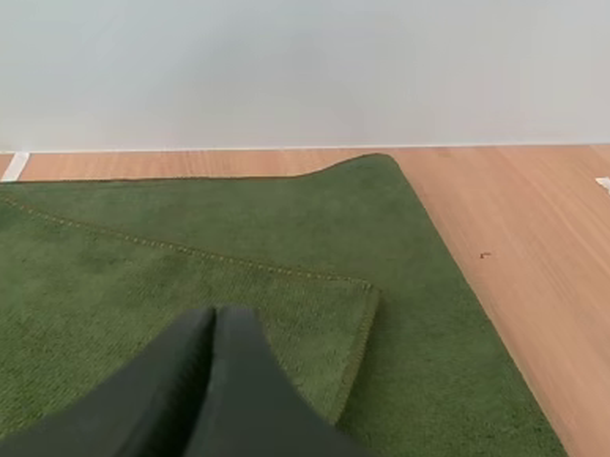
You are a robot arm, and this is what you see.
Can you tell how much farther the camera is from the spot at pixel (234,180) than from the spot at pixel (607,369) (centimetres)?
13.1
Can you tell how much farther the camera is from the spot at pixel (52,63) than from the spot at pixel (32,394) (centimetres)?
15.9
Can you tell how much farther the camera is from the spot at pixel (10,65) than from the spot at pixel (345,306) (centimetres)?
9.5
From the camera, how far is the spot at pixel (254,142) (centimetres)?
49.1
